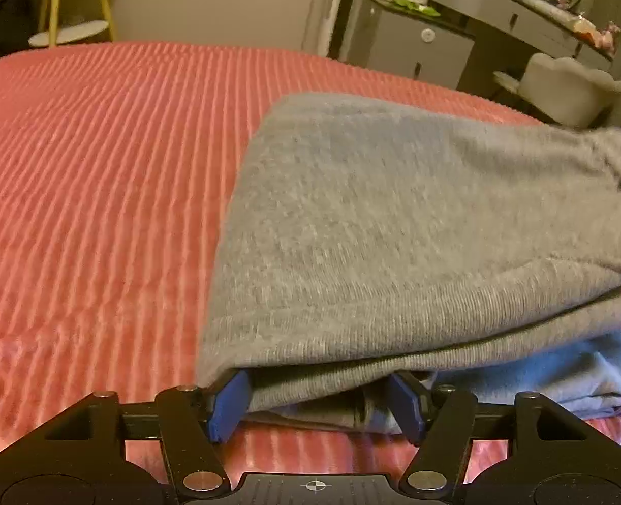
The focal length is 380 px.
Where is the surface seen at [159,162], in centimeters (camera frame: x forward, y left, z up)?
(30.2, 12.7, 7.8)

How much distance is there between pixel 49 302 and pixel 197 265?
3.96 inches

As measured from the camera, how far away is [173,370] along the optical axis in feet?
0.607

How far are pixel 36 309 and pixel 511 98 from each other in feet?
5.766

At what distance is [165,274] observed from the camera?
22.7 cm

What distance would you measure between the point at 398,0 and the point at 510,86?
23.07 inches

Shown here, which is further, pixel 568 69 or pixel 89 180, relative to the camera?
pixel 568 69

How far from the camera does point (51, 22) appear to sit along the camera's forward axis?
1.035 meters

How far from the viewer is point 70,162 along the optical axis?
28.2 centimetres

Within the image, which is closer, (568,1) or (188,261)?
(188,261)

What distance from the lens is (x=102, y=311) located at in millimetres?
199

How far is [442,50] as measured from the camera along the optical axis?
128.8 centimetres

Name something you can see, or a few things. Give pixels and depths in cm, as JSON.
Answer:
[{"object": "ribbed coral bedspread", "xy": [59, 187], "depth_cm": 26.0}, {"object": "pale chair", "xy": [566, 86], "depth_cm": 112.6}, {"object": "grey dresser", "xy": [419, 40], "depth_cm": 126.4}, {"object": "yellow-legged side table", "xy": [56, 6], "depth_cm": 101.1}]

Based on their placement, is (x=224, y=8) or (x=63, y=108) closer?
(x=63, y=108)

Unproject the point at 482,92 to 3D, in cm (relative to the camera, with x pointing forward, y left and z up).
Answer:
(146.9, -74.9, 72.1)

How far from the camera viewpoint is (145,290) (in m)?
0.215

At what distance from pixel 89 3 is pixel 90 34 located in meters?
0.273

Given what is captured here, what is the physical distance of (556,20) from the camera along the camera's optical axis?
3.786 ft
